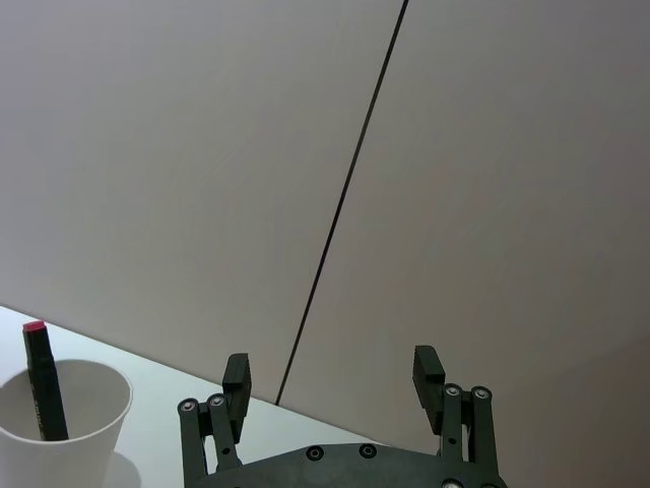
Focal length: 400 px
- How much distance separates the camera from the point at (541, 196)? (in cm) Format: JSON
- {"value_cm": 39.4}
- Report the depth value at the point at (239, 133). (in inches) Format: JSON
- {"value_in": 16.8}
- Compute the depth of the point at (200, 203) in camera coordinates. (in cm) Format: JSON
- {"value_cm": 45.3}
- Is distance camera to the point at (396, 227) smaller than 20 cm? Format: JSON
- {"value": false}
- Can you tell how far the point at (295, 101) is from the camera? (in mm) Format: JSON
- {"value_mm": 408}
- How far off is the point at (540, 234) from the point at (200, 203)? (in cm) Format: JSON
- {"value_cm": 36.5}
